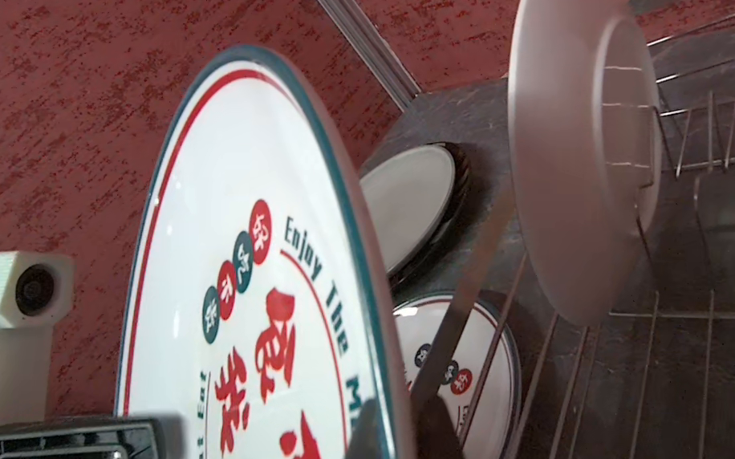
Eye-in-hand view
### Estimate the extra distance from the camera to the spot at pixel <405, 54> compared with the spot at pixel <506, 322>. In m, please.
0.469

### Compute the depth of the spot at pixel <62, 58> in camera coordinates. In m, please.
0.665

### The spot at pixel <221, 181> — depth (m)?
0.182

### checking depth order, the spot at pixel <728, 331> or the spot at pixel <116, 42> nearer the camera?
spot at pixel <728, 331>

